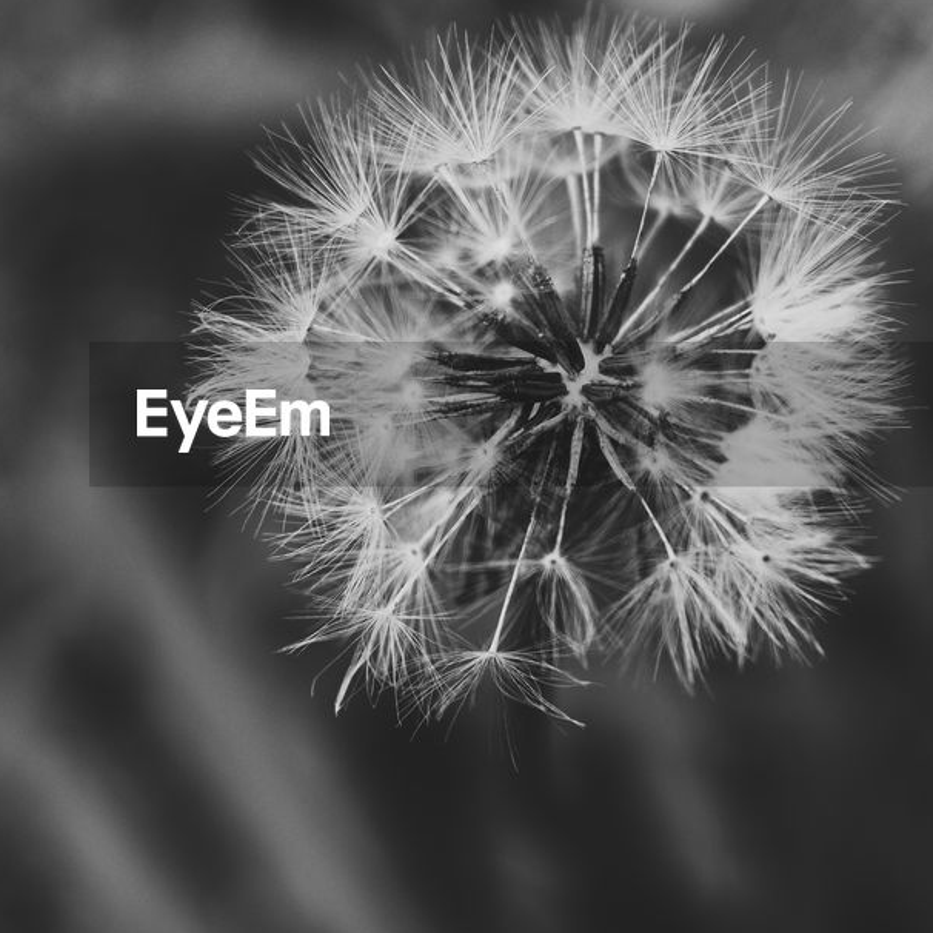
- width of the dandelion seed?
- about 1.7 inches
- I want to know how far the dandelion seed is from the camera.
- about 3.6 inches
